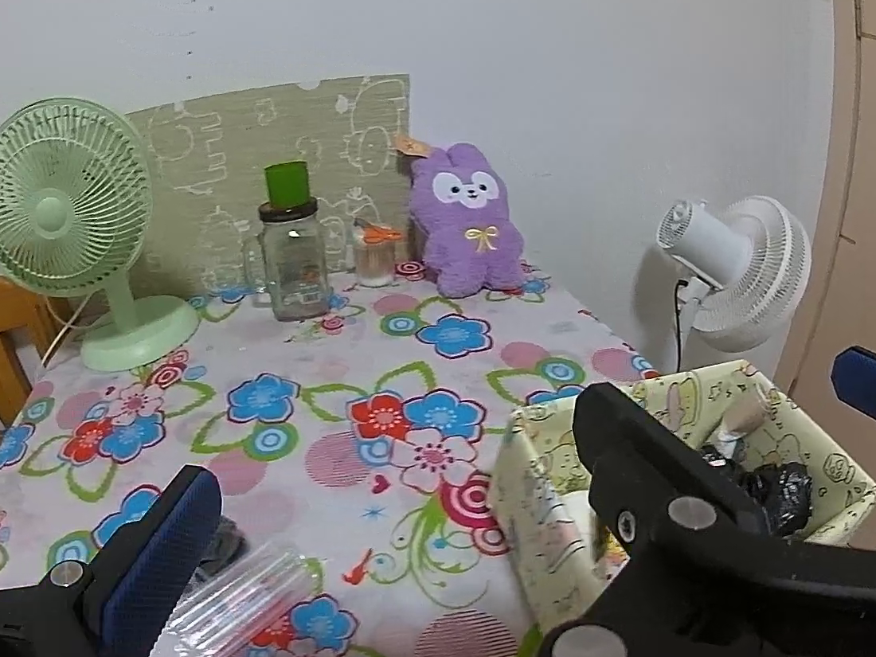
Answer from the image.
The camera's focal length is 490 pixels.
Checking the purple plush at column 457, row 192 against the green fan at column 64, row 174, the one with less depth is the green fan.
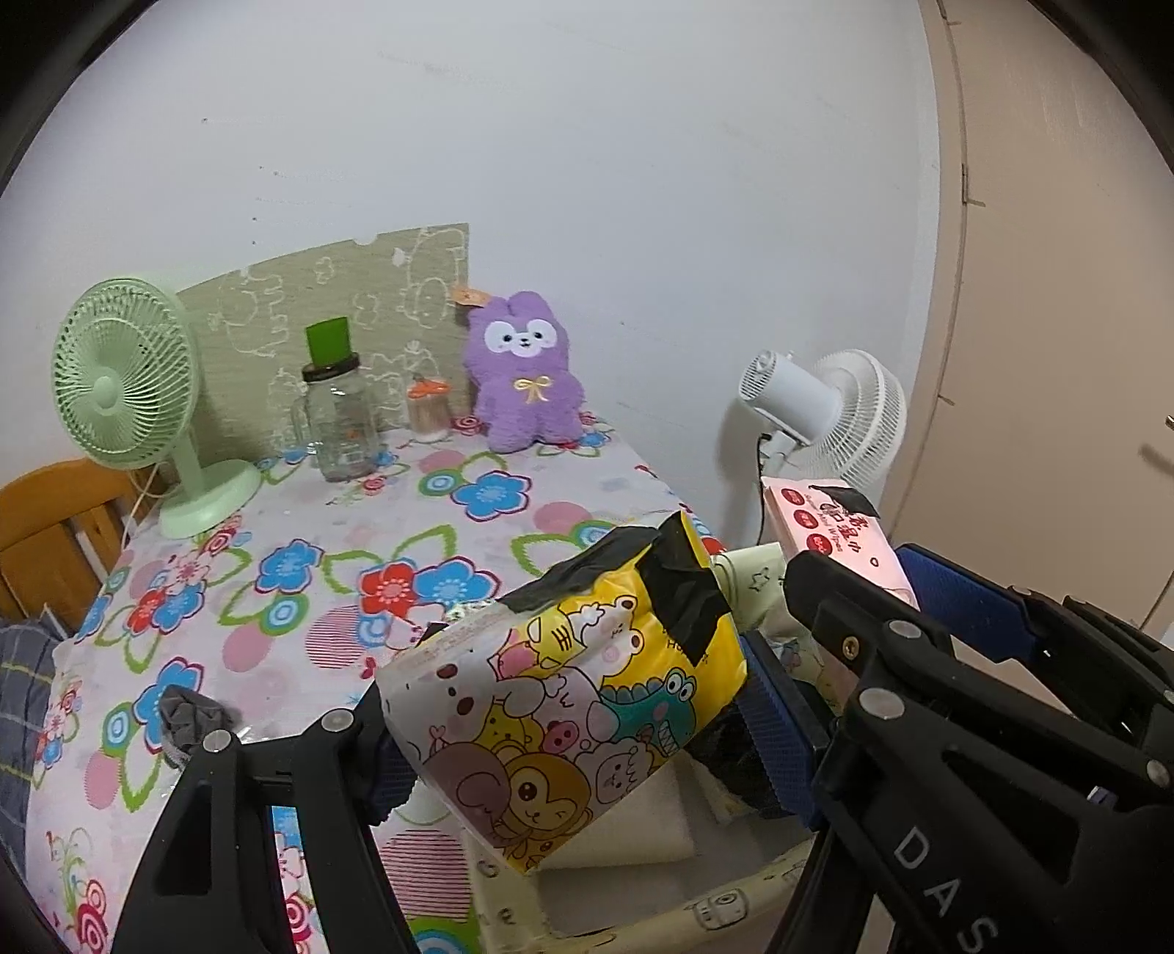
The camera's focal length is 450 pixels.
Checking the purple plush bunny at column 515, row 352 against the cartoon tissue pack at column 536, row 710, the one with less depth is the cartoon tissue pack.
